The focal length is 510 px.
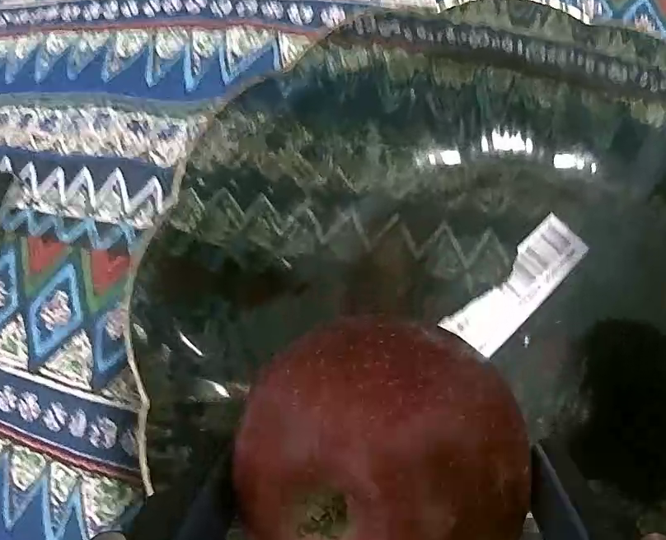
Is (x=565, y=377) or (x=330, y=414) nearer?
(x=330, y=414)

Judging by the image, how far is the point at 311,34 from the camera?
22.2 cm

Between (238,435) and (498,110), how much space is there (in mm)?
159

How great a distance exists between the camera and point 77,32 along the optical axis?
0.233 metres

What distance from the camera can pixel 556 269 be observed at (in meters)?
0.178

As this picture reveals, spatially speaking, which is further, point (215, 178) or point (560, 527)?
point (215, 178)

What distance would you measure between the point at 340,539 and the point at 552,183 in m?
0.164

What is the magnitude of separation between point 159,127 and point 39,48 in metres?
0.109

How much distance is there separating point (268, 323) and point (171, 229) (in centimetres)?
5.3

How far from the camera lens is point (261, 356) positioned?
174 mm

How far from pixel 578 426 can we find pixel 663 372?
0.137 ft

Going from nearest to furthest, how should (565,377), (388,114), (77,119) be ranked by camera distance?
(565,377) < (388,114) < (77,119)

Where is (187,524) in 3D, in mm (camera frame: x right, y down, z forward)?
(-27, 45, 79)

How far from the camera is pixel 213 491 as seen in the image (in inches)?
3.63

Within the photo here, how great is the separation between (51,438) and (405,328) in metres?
0.147

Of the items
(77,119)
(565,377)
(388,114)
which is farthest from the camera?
(77,119)

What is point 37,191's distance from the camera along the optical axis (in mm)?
207

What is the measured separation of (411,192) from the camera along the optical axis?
0.190m

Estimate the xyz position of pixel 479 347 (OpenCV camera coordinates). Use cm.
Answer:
(5.1, 2.7, 16.9)

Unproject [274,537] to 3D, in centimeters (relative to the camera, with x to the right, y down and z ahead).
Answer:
(-1.2, 5.1, 8.7)

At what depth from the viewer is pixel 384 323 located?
10.5cm

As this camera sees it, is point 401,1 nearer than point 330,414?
No

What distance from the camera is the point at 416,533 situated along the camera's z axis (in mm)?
78
